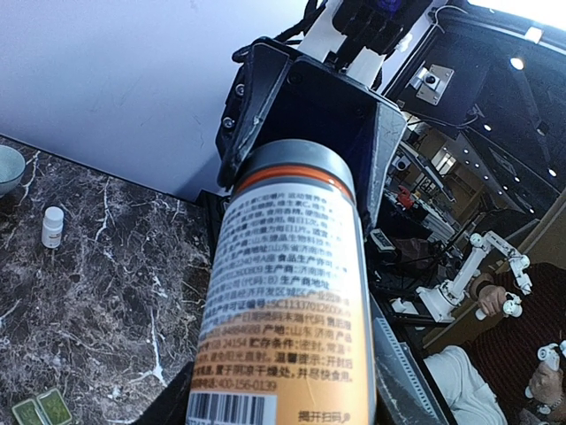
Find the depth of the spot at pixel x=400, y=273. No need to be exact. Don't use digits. three hundred twenty centimetres
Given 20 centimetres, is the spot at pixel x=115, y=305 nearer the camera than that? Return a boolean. false
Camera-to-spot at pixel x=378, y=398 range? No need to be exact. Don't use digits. seven centimetres
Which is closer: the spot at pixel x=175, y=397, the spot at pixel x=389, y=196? the spot at pixel x=175, y=397
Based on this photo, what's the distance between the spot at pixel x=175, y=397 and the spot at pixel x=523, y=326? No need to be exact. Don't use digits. one hundred nine centimetres
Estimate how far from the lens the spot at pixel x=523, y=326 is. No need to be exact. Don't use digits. seventy centimetres
